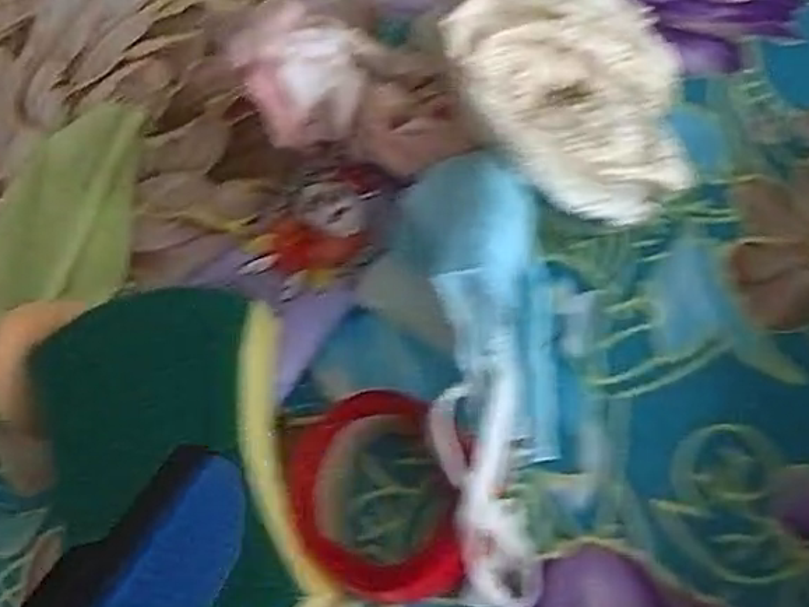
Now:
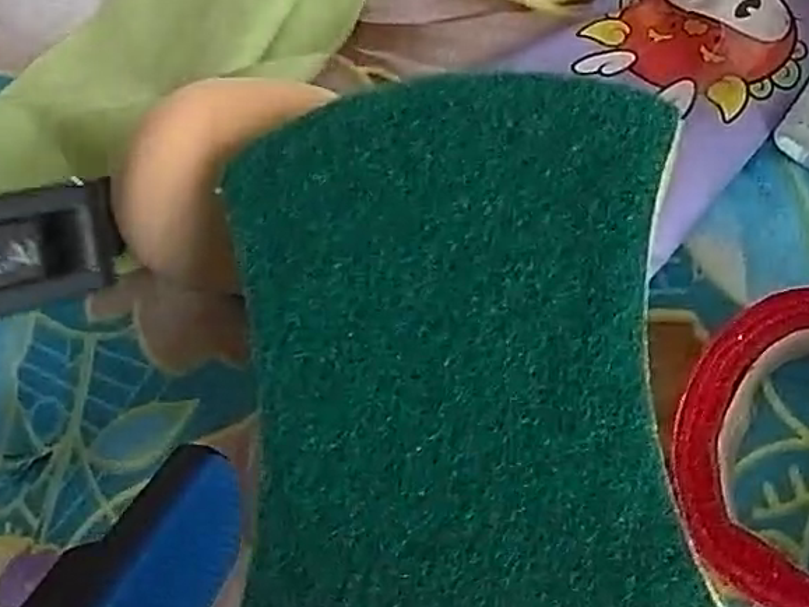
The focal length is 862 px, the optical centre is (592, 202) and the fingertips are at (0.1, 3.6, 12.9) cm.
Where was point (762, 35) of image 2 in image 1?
[345, 232]
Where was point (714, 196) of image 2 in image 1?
[323, 339]
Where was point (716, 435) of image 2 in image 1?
[316, 491]
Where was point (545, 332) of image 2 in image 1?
[192, 441]
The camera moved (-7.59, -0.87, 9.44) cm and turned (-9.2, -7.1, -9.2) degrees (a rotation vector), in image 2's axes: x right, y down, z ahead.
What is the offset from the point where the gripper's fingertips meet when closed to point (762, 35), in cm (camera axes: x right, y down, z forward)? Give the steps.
Same point in image 1: (345, 232)
Lens distortion: small
Corrected for the turn = (345, 232) rotated by (9.2, 7.1, 9.2) degrees = (464, 64)
Disparity in x = 464 - 762 = -298 px
Pixels from centre = 464 - 592 = -128 px
Depth = (focal length * move right - pixels from centre * move ahead) / disparity = (862 * (-7.59) - (-128) * 9.44) / (-298) = (-6542.58 - (-1208.32)) / (-298) = -5334.26 / (-298) = 17.9 cm
Right of the camera = (x - centre x) * depth / focal length = (762 - 592) * 17.9 / 862 = 3.5 cm
Down from the camera = (y - centre y) * depth / focal length = (35 - 202) * 17.9 / 862 = -3.5 cm
Offset = (right, down, depth) - fingertips = (3.5, -3.5, 17.9) - (0.1, 3.6, 12.9) = (3.4, -7.1, 5.0) cm
Between the fingers? no
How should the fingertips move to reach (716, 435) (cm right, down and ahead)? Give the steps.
Same point in image 1: (316, 491)
Lens distortion: too large to triangulate
Estimated depth ~ 13.9 cm
Right of the camera ~ 2.1 cm
Down from the camera ~ 3.9 cm
Offset = (right, down, depth) - fingertips = (2.1, 3.9, 13.9) - (0.1, 3.6, 12.9) = (2.0, 0.3, 1.0) cm
Between the fingers? maybe
